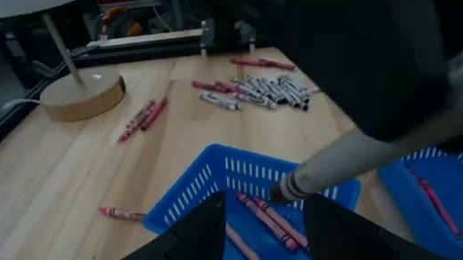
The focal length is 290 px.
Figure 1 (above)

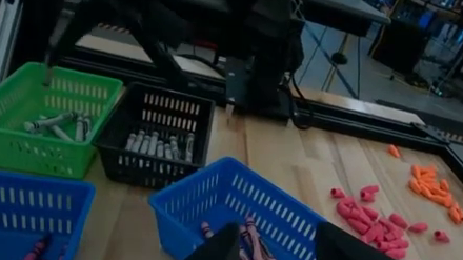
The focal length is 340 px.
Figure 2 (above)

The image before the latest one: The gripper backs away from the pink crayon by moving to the left.
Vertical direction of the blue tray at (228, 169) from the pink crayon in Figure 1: up
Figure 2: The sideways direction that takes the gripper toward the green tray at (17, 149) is left.
